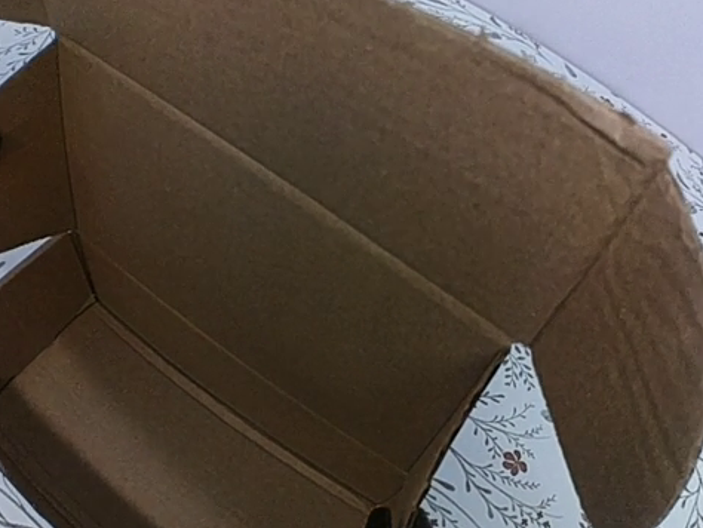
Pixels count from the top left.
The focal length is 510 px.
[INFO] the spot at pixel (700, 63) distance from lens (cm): 43
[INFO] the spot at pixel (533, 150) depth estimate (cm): 7
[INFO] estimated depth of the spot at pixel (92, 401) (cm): 20
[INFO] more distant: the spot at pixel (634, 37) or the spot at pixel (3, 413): spot at pixel (634, 37)
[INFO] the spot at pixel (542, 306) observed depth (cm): 9
